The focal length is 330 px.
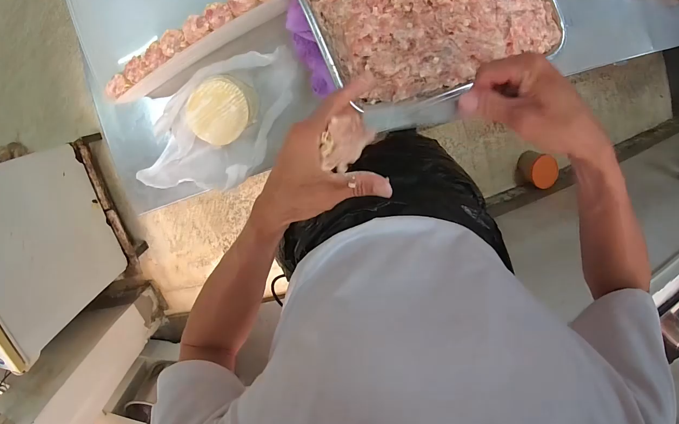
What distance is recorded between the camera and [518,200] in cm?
120.6

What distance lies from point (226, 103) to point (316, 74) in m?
0.128

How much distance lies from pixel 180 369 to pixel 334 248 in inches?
8.24

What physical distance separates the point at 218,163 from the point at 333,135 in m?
0.260

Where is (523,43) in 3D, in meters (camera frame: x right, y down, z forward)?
(0.240, -0.206, 0.336)

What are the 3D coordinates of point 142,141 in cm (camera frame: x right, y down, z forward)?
(-32.5, -11.0, 47.1)

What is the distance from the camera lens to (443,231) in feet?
1.131

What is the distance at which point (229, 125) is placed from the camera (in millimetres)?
398

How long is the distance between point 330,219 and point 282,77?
0.202 metres

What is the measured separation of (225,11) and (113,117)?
0.293 meters

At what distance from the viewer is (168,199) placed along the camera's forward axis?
19.82 inches

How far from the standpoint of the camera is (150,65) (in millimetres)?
352

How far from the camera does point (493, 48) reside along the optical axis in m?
0.343

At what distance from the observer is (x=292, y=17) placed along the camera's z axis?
37.2 centimetres

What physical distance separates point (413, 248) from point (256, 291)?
180mm

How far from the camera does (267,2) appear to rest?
33.2 cm

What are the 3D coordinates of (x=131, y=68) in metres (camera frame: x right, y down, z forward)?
(-0.279, -0.187, 0.350)

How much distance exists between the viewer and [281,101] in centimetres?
41.8
